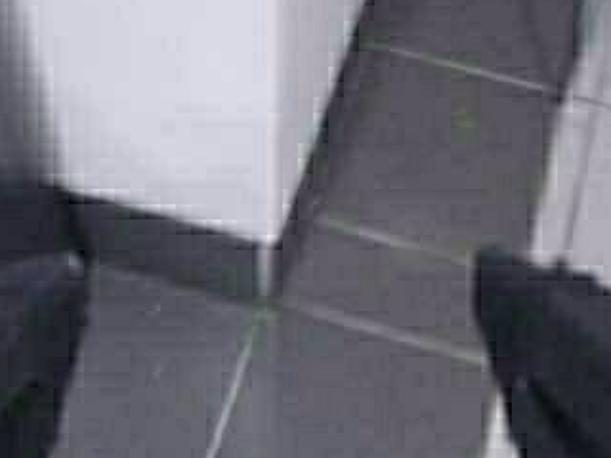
which of the spot at pixel (x=367, y=29) and the spot at pixel (x=380, y=443) does the camera see from farther away
a. the spot at pixel (x=380, y=443)
b. the spot at pixel (x=367, y=29)

b.

From the camera's viewpoint, is the spot at pixel (x=188, y=195) closer in than the spot at pixel (x=539, y=174)?
a. Yes
b. No

a.

What's the distance between the spot at pixel (x=203, y=172) and the spot at pixel (x=367, y=29)?
a. 5.1 ft
b. 3.1 ft
c. 1.2 ft
d. 1.9 ft

d.

What's the depth to the spot at pixel (x=203, y=172)?
a. 1.8 ft
b. 3.5 ft

b.

How far is the spot at pixel (x=380, y=443) located from the spot at pixel (x=188, y=195)?
a. 2.5 ft
b. 1.3 ft

b.

Tell me how far into the scene the spot at pixel (x=113, y=426) sits, measured from the camera.
a. 4.4 ft
b. 2.0 ft
c. 0.9 ft

a.

is the camera less than 2 ft away from the spot at pixel (x=430, y=434)
a. No
b. Yes

a.

